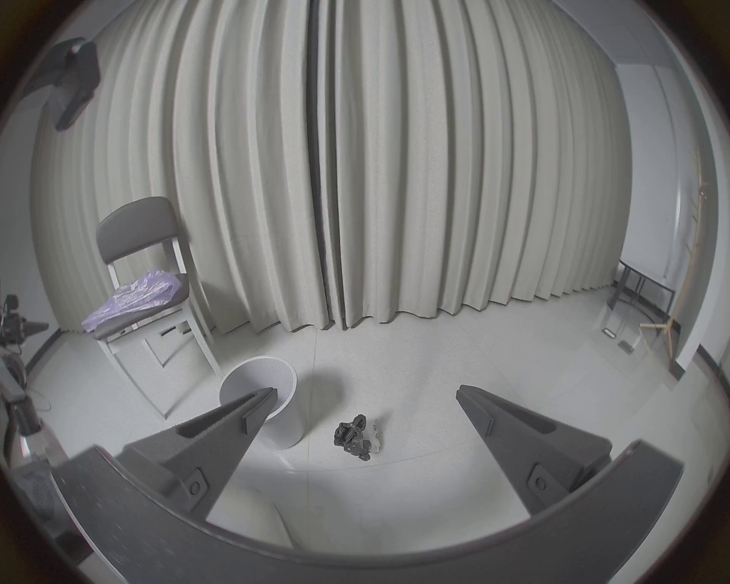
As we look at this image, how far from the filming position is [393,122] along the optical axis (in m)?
0.657

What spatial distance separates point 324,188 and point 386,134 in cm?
34.8

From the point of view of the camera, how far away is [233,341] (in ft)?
3.101

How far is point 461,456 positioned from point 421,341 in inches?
21.83

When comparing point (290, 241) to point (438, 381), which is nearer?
point (438, 381)

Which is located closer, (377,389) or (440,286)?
(377,389)

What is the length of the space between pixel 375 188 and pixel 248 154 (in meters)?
0.603

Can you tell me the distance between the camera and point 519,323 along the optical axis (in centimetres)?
100.9

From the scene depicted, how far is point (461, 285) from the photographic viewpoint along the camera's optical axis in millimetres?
1017

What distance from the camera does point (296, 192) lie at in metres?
0.750

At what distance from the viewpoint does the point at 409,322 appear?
3.562 ft

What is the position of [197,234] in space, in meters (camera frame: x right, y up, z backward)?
(-0.794, 0.273, -0.736)

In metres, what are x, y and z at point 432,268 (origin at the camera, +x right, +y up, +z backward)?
(0.341, 0.118, -0.954)

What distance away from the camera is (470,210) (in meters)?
0.847

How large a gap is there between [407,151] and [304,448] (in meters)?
1.196

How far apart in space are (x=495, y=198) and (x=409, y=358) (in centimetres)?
91.5

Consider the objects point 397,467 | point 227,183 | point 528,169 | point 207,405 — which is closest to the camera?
point 397,467

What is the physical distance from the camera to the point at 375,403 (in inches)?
25.67

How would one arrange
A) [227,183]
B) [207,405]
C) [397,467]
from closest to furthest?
[397,467], [207,405], [227,183]

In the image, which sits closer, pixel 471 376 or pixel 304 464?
pixel 304 464

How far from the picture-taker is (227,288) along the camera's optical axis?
930 mm

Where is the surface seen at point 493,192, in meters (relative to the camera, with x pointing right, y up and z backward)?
(0.659, 0.505, -0.827)

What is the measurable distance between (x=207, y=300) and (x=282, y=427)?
0.809 m
